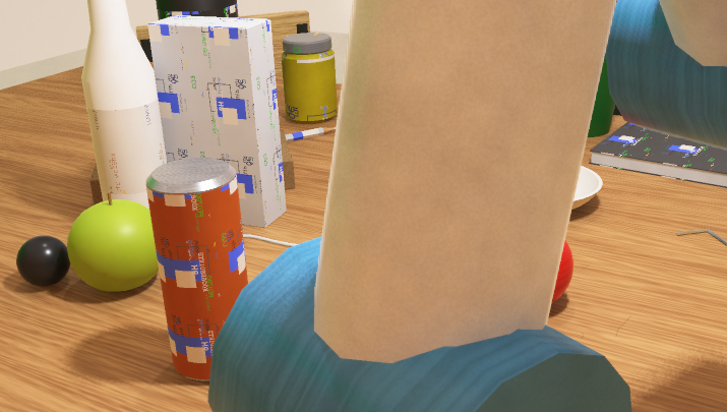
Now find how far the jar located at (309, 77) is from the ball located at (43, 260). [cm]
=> Best guess: 44.7 cm.
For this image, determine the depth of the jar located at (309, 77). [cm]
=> It's about 99.0 cm away.
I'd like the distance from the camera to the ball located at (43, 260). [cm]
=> Looks like 62.9 cm.
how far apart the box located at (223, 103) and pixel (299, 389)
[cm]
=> It's about 49.3 cm.
